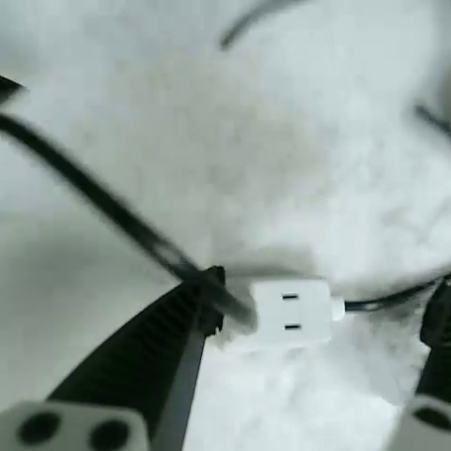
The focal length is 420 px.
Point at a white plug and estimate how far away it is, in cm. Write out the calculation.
Pixel: (296, 309)
Endpoints: (280, 277), (282, 347)
Size in the image = sqrt((282 - 280)**2 + (347 - 277)**2) = 70 px
True size ~ 2.8 cm
Distance from the camera = focal length * true size / size in the image = 420 * 2.8 / 70 = 16.8 cm
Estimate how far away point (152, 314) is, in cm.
10.8
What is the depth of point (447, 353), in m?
0.098
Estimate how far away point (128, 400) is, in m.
0.081
